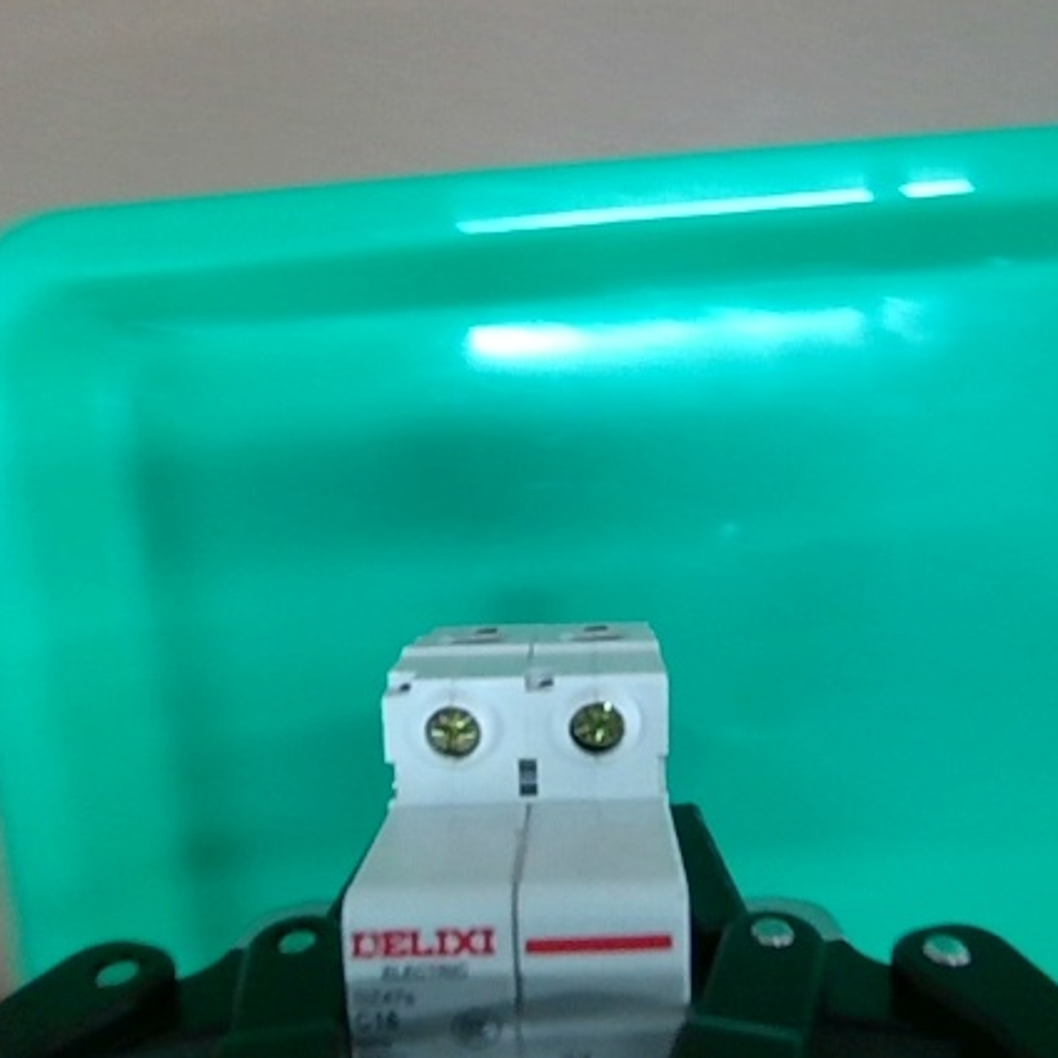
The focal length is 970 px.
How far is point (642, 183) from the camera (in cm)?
19.0
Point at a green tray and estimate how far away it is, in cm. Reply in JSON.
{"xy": [979, 452], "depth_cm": 22.8}
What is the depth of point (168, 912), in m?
0.237
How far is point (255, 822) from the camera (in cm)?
23.8
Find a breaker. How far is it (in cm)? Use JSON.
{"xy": [517, 894], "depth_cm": 10.5}
